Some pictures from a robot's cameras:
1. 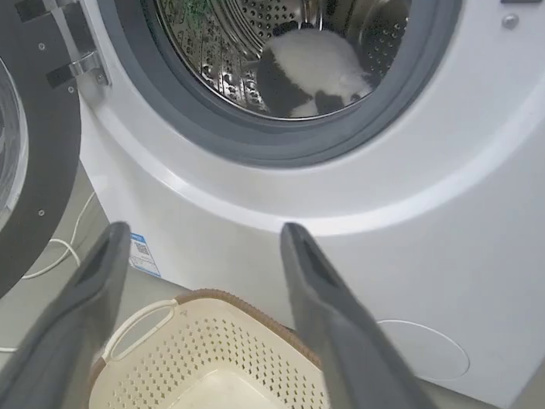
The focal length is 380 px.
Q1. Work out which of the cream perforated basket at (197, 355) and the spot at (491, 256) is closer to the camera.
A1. The spot at (491, 256)

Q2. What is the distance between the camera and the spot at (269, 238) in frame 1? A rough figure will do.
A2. 472 millimeters

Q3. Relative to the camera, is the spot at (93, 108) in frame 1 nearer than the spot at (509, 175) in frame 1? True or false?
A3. False

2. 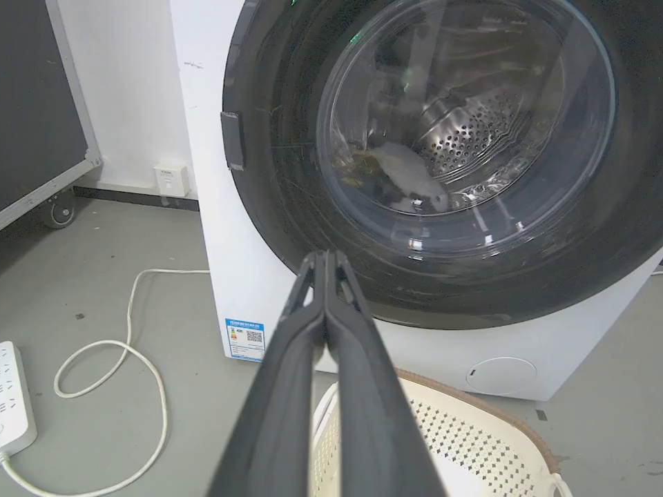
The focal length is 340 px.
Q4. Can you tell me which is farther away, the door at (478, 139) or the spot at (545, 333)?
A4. The spot at (545, 333)

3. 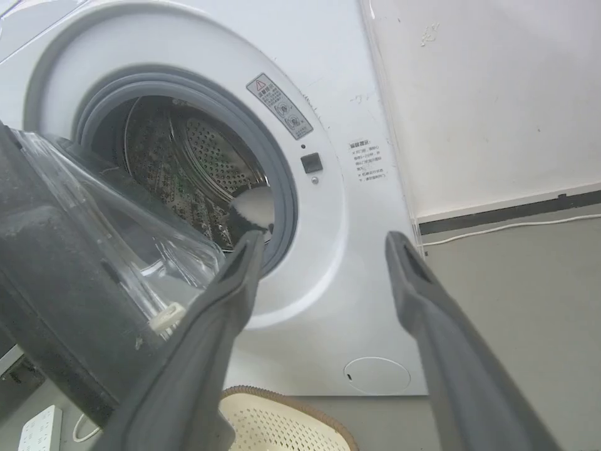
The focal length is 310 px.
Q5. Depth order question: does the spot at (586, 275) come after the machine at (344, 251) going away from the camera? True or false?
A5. True

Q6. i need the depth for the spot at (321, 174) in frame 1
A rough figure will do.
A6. 403 millimeters

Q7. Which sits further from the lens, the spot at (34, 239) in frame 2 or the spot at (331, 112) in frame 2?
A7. The spot at (34, 239) in frame 2

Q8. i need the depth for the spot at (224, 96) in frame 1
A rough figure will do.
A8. 516 millimeters

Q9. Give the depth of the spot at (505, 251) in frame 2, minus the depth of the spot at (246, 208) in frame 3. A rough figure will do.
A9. -263 millimeters

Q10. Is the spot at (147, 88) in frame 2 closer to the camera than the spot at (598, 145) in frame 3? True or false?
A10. False

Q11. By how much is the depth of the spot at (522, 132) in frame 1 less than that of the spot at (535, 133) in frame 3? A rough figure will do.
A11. 431 millimeters

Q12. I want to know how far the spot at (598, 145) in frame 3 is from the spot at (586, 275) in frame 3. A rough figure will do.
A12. 345 millimeters

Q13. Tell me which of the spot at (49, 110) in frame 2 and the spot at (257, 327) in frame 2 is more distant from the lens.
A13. The spot at (49, 110) in frame 2

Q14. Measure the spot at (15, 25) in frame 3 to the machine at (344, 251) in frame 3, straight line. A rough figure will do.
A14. 474 millimeters

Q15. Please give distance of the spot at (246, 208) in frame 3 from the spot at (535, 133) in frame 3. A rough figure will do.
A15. 733 millimeters

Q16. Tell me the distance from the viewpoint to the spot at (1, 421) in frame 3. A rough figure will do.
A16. 925 millimeters

